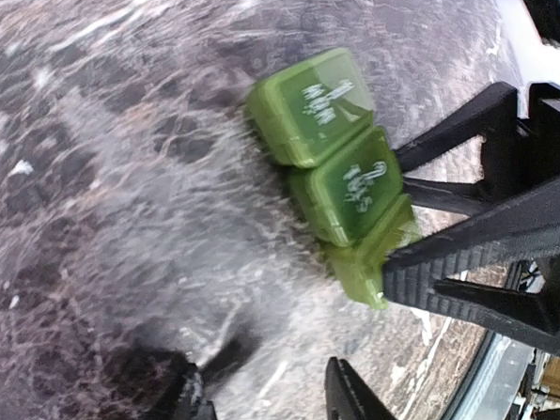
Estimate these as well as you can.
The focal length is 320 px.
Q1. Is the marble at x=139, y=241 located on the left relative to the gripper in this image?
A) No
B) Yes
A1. B

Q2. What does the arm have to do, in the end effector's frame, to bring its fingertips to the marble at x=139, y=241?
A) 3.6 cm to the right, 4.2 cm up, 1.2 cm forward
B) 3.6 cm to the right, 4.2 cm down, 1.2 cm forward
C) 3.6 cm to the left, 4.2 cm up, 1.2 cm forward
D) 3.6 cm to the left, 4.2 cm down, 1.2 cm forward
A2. C

